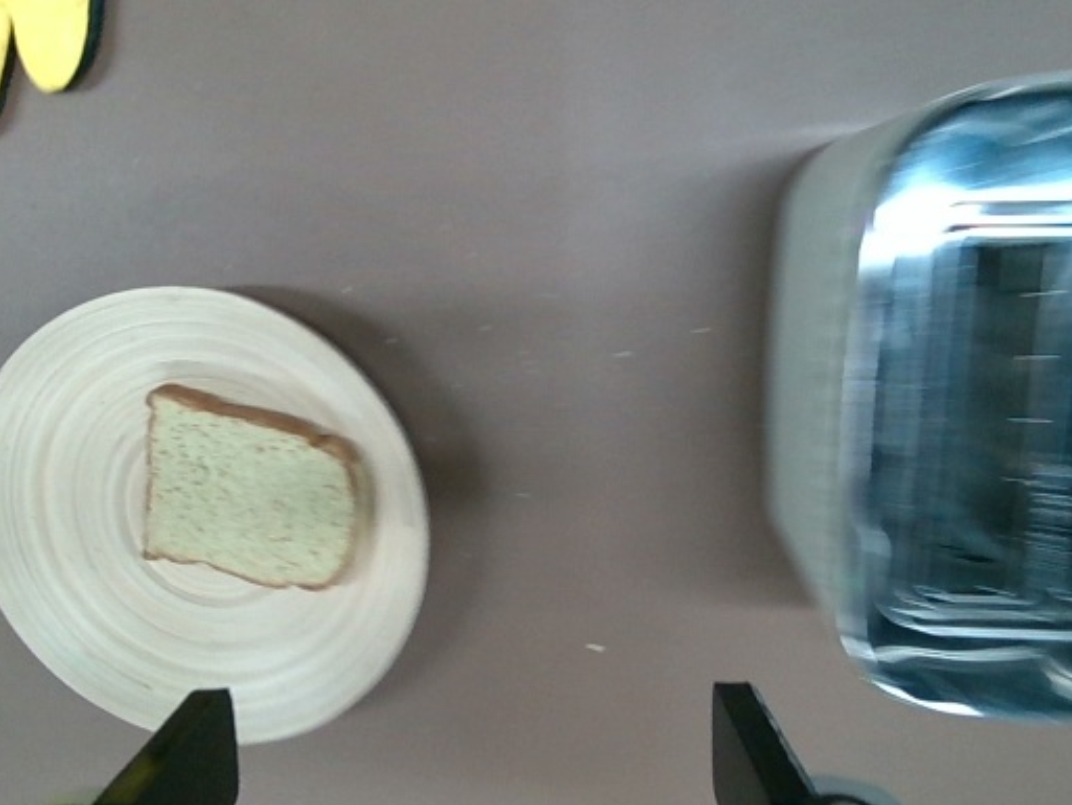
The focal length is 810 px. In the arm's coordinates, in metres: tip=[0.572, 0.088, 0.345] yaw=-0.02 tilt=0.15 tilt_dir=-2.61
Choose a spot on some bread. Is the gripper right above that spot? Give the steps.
Bread: pixel (251, 490)
Where the gripper would land: (575, 392)
Gap right in the picture ≈ -0.199 m
Gap up in the picture ≈ -0.056 m
Picture right, in the arm's axes = (cos(yaw), sin(yaw)) = (cos(-0.02), sin(-0.02)) = (1.000, -0.020)
Picture up, in the arm's axes = (-sin(yaw), cos(yaw)) = (0.020, 1.000)
Move = gap right · picture right + gap up · picture up = -0.199 · (1.000, -0.020) + (-0.056) · (0.020, 1.000) = (-0.200, -0.052) m
New position = tip + move = (0.572, 0.088) + (-0.200, -0.052) = (0.372, 0.036) m
Distance to move = √((-0.200)² + (-0.052)²) = 0.207 m
Lined up (within 0.02 m)? 0.207 ≥ 0.02, so no
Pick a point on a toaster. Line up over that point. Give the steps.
Toaster: pixel (979, 337)
Where the gripper would land: (575, 392)
Gap right in the picture ≈ 0.166 m
Gap up in the picture ≈ 0.053 m
Picture right, in the arm's axes = (cos(yaw), sin(yaw)) = (cos(-0.02), sin(-0.02)) = (1.000, -0.020)
Picture up, in the arm's axes = (-sin(yaw), cos(yaw)) = (0.020, 1.000)
Move = gap right · picture right + gap up · picture up = 0.166 · (1.000, -0.020) + 0.053 · (0.020, 1.000) = (0.167, 0.050) m
New position = tip + move = (0.572, 0.088) + (0.167, 0.050) = (0.739, 0.138) m
Distance to move = √(0.167² + 0.050²) = 0.174 m
Lined up to begin with (within 0.02 m)? 0.174 ≥ 0.02, so no
